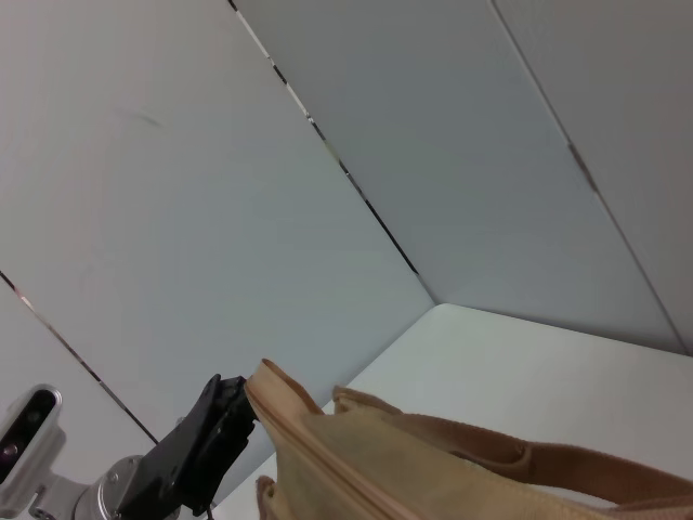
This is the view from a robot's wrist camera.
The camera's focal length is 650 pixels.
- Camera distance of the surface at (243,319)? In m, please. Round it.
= 0.83
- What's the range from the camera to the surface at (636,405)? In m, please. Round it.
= 0.53
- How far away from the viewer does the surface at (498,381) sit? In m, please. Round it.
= 0.67
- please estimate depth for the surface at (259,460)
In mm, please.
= 853
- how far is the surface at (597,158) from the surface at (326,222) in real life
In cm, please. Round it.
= 44
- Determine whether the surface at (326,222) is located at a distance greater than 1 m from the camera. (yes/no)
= no
